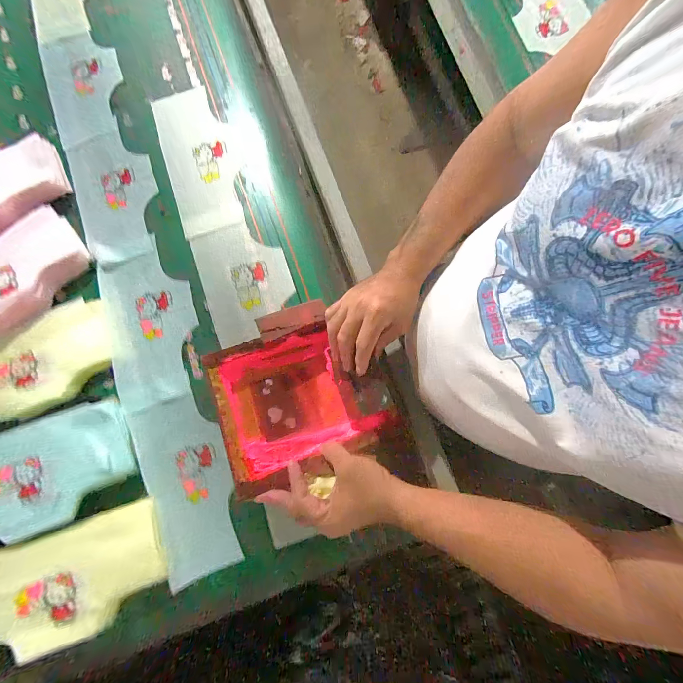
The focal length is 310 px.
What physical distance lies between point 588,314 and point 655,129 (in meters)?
0.12

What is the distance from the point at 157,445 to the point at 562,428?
55.1 centimetres

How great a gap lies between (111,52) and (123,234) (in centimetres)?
42.8

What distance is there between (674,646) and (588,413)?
0.689 ft

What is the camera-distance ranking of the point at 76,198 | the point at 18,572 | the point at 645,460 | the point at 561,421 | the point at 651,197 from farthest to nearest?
the point at 76,198 > the point at 18,572 > the point at 561,421 > the point at 645,460 > the point at 651,197

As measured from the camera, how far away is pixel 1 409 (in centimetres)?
49.1

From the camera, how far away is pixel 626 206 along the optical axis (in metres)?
0.20

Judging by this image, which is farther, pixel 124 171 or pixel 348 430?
pixel 124 171

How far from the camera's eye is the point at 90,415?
47.2 centimetres

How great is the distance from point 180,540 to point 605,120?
2.148 feet

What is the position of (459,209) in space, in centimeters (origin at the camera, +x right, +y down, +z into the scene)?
(15.4, -17.2, 39.9)

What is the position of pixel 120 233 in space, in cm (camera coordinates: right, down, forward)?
(-41.9, -20.5, 57.9)

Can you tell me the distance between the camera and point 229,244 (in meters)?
0.56

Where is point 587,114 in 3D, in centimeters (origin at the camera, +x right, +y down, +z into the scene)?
(17.5, -16.2, 21.8)

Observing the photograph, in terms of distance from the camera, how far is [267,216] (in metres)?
0.57

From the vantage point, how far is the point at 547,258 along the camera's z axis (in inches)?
9.82

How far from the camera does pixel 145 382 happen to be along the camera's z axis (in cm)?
52.0

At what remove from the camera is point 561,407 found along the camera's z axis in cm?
27.3

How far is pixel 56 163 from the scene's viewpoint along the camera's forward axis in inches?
22.72

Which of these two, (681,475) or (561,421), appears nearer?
(681,475)

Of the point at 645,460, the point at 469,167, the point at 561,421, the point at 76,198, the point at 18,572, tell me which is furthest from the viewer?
the point at 76,198

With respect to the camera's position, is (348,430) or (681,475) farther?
(348,430)

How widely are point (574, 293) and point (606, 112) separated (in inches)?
4.74
